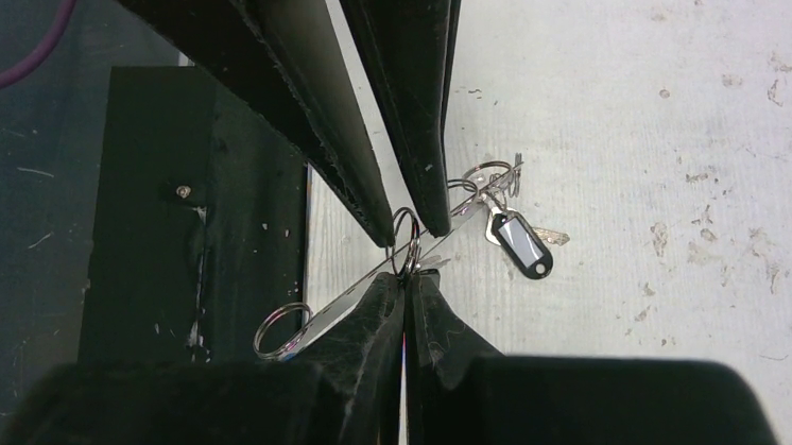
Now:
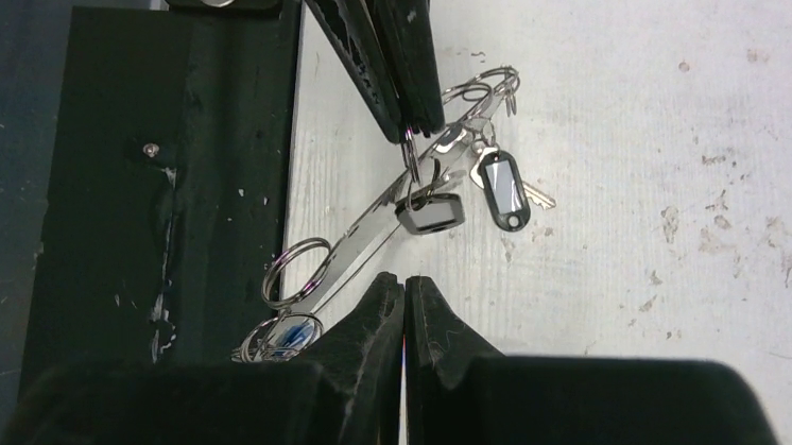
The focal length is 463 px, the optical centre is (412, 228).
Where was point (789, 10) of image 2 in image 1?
[758, 37]
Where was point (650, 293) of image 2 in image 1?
[644, 304]
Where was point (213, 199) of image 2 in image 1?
[240, 233]
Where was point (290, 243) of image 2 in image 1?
[310, 273]
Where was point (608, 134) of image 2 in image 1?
[598, 158]
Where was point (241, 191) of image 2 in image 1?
[265, 225]
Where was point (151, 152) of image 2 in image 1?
[183, 193]
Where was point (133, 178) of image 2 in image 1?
[168, 218]
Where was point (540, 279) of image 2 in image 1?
[541, 295]
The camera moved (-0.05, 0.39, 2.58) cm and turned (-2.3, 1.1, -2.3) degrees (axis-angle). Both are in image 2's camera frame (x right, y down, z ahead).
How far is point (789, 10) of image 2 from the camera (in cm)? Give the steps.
Same point in image 1: (758, 37)
Lens distortion: small
With the camera's turn undone = (758, 37) rotated by (2.3, -1.1, 2.3) degrees = (758, 32)
Disparity in x = 758 - 789 = -31 px
Pixels from centre = 758 - 412 = 346 px
Depth = (focal length * move right - pixels from centre * move ahead) / disparity = (463 * (-0.05) - 346 * 2.58) / (-31) = (-23.15 - 892.68) / (-31) = -915.83 / (-31) = 29.5 cm
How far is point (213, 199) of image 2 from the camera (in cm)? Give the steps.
Same point in image 1: (240, 233)
Lens distortion: small
With the camera's turn undone = (240, 233) rotated by (2.3, -1.1, 2.3) degrees = (230, 207)
Disparity in x = 230 - 213 = 17 px
Pixels from centre = 230 - 412 = -182 px
Depth = (focal length * move right - pixels from centre * move ahead) / disparity = (463 * (-0.05) - (-182) * 2.58) / 17 = (-23.15 - (-469.56)) / 17 = 446.41 / 17 = 26.3 cm
